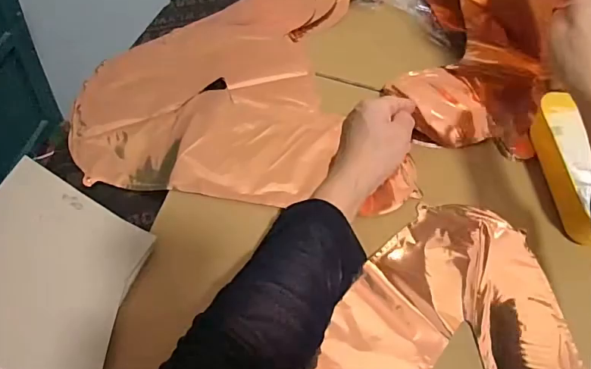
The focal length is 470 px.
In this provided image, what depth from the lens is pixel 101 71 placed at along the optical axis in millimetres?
580

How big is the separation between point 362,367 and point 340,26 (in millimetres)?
447

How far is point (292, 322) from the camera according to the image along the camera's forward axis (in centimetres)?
33.5

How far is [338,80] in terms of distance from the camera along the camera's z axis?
56.2 cm

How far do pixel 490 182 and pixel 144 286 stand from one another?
1.234 feet

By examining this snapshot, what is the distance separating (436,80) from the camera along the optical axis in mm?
567

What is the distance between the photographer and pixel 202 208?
44.9cm

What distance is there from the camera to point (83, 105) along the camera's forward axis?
21.15 inches

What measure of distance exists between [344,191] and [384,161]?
53 mm

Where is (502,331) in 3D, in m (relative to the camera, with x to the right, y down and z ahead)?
(0.191, 0.140, 0.390)

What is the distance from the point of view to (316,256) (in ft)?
1.21

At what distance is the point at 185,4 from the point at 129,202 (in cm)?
37.2

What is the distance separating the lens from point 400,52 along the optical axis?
0.60m

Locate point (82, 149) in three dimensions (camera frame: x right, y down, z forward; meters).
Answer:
(-0.244, -0.038, 0.492)

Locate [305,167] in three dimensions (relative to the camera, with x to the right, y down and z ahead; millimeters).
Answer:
(11, -18, 485)

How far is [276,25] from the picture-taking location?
2.009 ft
